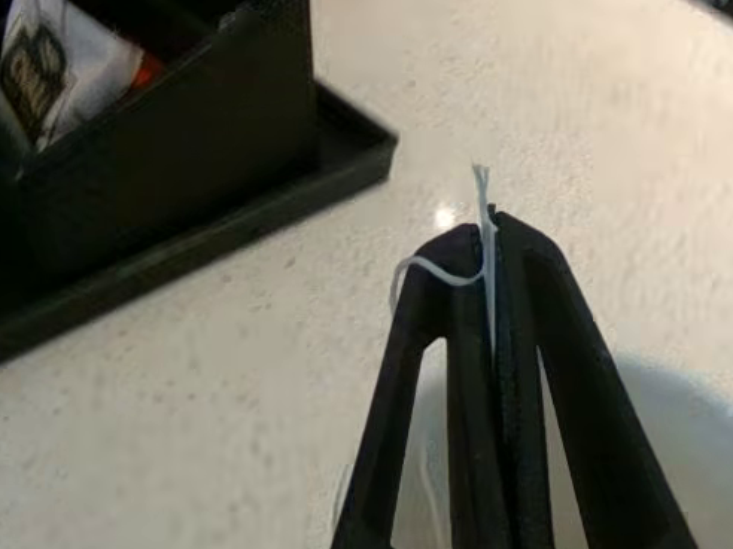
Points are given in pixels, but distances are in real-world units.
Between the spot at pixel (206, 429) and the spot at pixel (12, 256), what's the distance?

10.0 cm

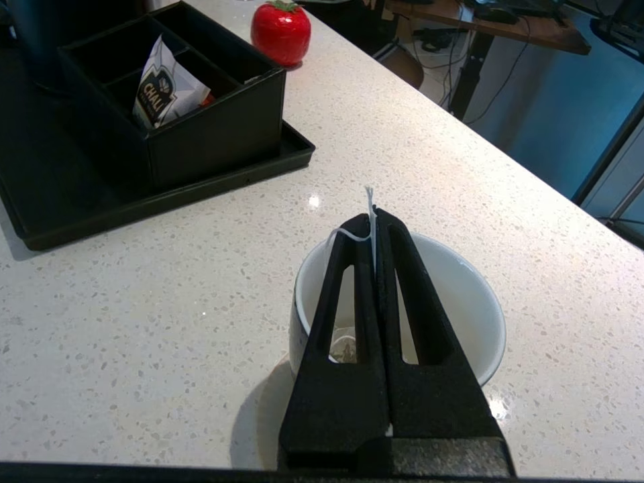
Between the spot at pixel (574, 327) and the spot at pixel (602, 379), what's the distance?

4.2 cm

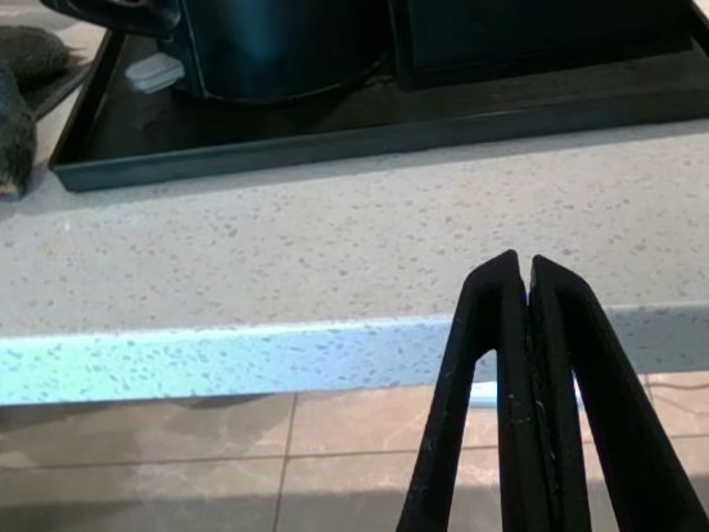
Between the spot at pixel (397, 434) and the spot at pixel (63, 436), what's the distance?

60.7 cm

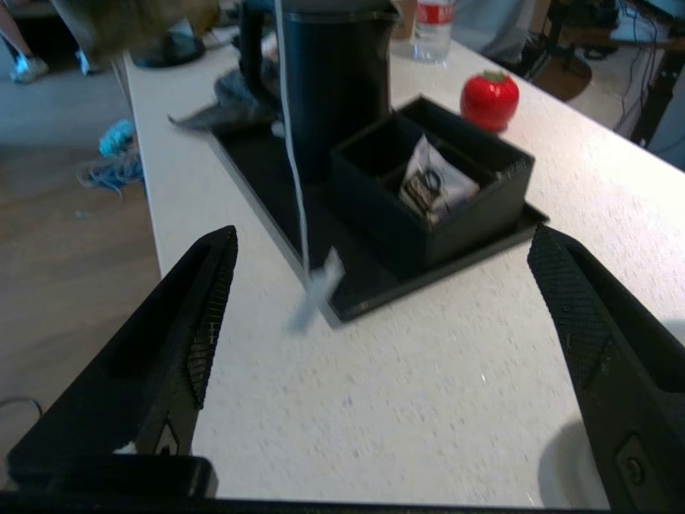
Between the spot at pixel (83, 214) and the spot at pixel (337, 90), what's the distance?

180.8 cm

